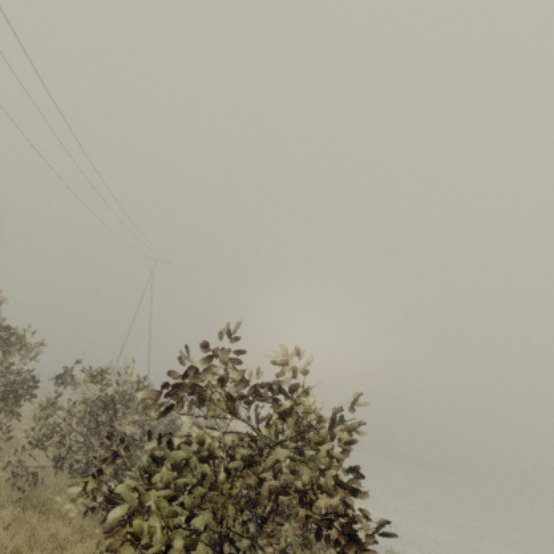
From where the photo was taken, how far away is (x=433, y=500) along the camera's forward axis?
32360 millimetres

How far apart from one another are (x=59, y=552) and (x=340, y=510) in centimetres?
528

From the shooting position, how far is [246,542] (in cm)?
468

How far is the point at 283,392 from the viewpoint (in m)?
4.72

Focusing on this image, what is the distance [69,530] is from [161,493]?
5009 millimetres

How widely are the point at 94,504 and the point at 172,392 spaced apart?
6.60 feet

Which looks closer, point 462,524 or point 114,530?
point 114,530

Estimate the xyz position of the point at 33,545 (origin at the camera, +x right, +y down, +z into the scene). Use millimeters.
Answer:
(-3670, 3995, 6358)

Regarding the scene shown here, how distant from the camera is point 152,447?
15.5 feet

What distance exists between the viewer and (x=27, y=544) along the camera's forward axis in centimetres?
635

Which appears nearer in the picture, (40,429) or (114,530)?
(114,530)

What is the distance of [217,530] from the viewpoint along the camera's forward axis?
153 inches

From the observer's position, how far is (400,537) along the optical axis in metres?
16.7

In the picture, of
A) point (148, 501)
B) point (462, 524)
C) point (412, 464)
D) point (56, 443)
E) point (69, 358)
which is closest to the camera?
point (148, 501)

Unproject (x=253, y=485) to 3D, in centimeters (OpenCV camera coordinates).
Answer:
(-28, 211, 449)

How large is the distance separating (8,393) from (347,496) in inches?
293

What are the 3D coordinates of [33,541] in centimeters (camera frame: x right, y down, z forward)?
(-368, 395, 637)

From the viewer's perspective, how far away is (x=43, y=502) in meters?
8.31

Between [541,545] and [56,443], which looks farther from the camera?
[541,545]

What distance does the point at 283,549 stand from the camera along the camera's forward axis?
5.03m

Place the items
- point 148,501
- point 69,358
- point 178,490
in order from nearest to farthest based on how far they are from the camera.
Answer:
1. point 178,490
2. point 148,501
3. point 69,358
